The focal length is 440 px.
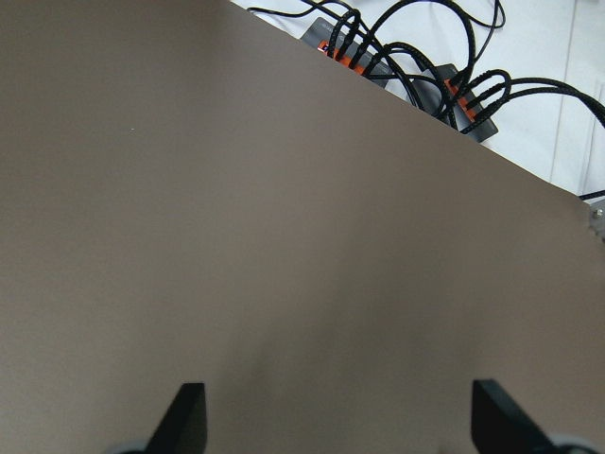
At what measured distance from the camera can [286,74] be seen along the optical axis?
0.336 m

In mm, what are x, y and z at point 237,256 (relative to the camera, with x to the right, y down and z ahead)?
(-42, 18, 285)

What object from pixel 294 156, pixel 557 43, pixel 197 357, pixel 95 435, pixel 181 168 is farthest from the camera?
pixel 557 43

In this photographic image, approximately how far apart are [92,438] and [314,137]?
0.236 m

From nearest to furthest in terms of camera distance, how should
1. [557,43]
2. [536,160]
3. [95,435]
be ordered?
[95,435] → [536,160] → [557,43]

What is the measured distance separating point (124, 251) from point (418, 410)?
0.705 ft

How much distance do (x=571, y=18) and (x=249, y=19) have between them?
515mm

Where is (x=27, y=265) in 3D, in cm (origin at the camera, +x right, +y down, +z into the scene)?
(-15.4, 2.0, 24.6)

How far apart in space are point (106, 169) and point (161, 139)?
1.58 inches

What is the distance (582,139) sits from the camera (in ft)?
1.783

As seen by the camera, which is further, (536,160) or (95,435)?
(536,160)

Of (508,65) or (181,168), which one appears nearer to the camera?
(181,168)

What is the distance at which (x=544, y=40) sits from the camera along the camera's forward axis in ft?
1.884

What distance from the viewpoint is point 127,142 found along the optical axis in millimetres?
284

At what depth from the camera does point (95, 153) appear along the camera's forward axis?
27.6 centimetres

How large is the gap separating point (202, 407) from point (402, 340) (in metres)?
0.200

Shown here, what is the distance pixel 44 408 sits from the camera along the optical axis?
22.5 centimetres

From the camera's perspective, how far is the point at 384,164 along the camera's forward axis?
1.124 ft

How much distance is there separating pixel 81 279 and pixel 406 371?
0.213 meters

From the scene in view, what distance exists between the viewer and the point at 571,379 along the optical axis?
342 millimetres

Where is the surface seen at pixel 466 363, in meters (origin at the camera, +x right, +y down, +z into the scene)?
(0.117, 0.097, 0.316)

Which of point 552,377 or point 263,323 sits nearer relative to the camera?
point 263,323

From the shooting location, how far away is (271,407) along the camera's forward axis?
262mm
